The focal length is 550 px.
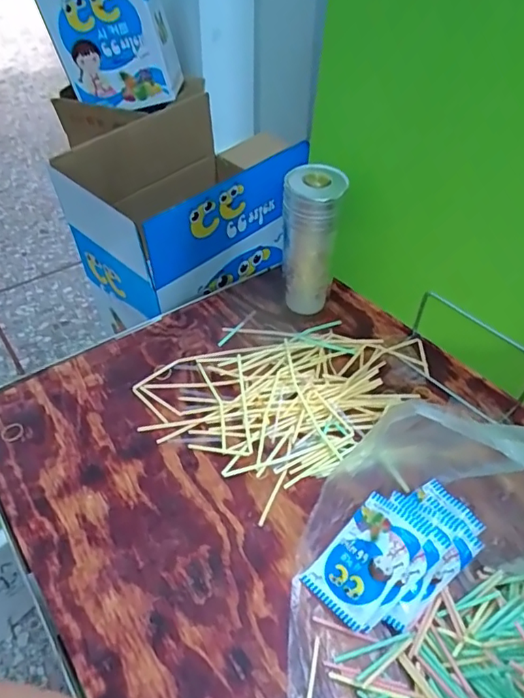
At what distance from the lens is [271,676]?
43.3 cm

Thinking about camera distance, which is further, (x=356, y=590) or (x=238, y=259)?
(x=238, y=259)

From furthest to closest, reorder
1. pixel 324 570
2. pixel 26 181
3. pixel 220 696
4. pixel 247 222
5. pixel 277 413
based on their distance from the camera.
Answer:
1. pixel 26 181
2. pixel 247 222
3. pixel 277 413
4. pixel 324 570
5. pixel 220 696

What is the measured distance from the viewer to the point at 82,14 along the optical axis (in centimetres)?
130.9

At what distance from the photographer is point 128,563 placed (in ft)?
1.617

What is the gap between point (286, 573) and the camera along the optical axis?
0.487m

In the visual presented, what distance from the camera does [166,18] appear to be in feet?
4.429

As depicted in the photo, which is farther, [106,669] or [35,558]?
[35,558]

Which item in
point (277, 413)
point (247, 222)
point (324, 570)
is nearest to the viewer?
point (324, 570)

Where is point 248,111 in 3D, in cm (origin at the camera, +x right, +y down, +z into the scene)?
(-4.6, -82.9, 190.7)

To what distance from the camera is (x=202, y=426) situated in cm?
58.6

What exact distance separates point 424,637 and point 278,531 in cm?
15.1

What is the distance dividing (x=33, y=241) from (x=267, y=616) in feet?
5.399

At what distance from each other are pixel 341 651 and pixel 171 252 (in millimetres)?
495

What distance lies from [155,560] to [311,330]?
322 millimetres

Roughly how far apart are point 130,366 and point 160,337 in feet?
0.177

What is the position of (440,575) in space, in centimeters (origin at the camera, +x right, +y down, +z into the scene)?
(15.5, 19.6, 47.3)

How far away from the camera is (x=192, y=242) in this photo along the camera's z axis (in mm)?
728

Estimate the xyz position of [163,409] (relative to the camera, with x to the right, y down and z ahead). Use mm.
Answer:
(-109, 68, 607)

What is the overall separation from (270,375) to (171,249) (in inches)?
8.83

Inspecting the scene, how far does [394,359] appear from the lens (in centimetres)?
64.8

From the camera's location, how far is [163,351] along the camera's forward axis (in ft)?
2.183

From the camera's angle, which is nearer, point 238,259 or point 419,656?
point 419,656
